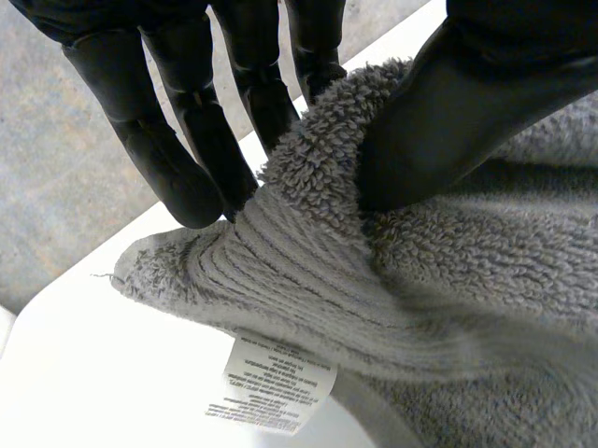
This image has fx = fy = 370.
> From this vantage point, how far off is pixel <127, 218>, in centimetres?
61.4 cm
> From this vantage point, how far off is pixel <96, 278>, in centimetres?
51.1 cm
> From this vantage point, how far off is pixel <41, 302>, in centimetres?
54.5 cm
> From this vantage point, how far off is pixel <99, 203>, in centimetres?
58.7 cm
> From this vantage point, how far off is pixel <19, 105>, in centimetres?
50.1 cm
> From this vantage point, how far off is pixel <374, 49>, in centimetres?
68.0 cm
